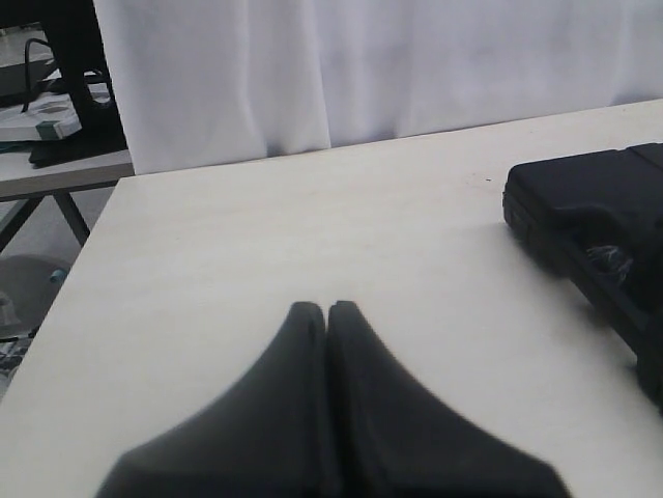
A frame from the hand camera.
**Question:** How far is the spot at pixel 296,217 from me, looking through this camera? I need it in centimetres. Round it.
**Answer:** 55

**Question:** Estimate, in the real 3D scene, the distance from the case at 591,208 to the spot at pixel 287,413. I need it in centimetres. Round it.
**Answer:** 38

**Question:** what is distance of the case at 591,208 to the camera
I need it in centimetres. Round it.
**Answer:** 39

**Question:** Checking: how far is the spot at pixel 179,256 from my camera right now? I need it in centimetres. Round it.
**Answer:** 51

